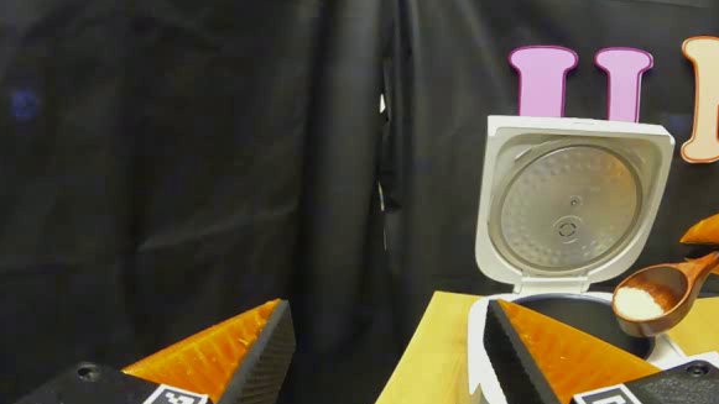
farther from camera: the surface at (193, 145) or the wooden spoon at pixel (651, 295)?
the surface at (193, 145)
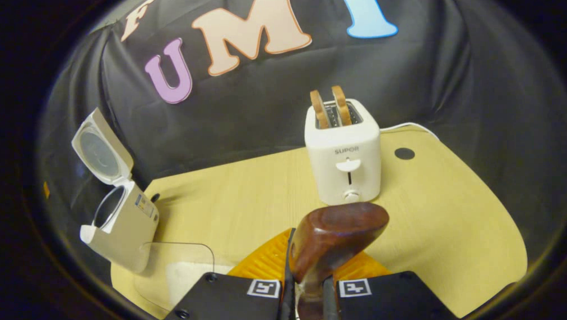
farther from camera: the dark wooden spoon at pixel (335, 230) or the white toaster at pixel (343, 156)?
the white toaster
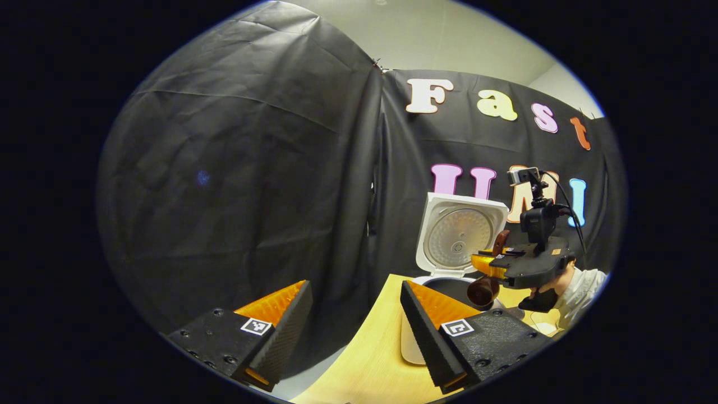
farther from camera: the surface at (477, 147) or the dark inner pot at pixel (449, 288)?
the surface at (477, 147)
